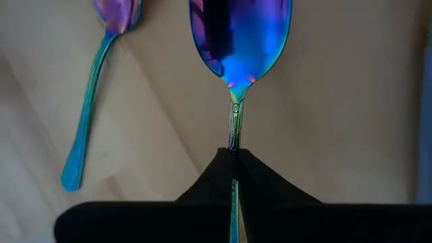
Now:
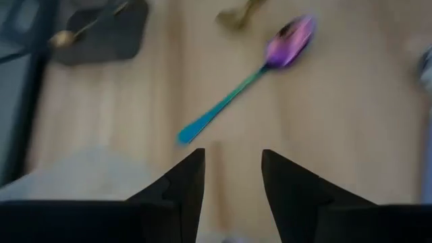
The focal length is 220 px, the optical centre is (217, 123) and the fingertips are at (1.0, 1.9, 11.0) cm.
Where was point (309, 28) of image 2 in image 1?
out of view
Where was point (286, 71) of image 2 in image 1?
[137, 28]
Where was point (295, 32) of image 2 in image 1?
out of view
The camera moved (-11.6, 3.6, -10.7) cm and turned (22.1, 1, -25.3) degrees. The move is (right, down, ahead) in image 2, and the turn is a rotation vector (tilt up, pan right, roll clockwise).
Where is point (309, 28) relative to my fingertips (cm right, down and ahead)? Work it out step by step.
In image 1: out of view, so can't triangulate
Estimated depth: about 24.1 cm
Right of the camera: about 10.2 cm
Down from the camera: about -10.6 cm
From the fingertips = (right, down, depth) - fingertips = (10.2, -10.6, 24.1) - (1.0, 1.9, 11.0) = (9.2, -12.5, 13.1) cm
If I closed now, would that point be between the fingertips? no
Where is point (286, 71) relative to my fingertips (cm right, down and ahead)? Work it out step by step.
In image 1: (137, 28)
Lens distortion: small
With the camera's turn undone = (137, 28) rotated by (-22.1, -1, 25.3) degrees = (168, 93)
Disparity in x = 168 - 286 = -118 px
Pixels from centre = 168 - 217 = -49 px
Depth = (focal length * move right - pixels from centre * move ahead) / disparity = (220 * (-11.6) - (-49) * (-10.7)) / (-118) = (-2552 - 524.3) / (-118) = -3076.3 / (-118) = 26.1 cm
Right of the camera: about 8.2 cm
Down from the camera: about -6.3 cm
From the fingertips = (right, down, depth) - fingertips = (8.2, -6.3, 26.1) - (1.0, 1.9, 11.0) = (7.2, -8.2, 15.1) cm
If I closed now, would that point be between the fingertips? no
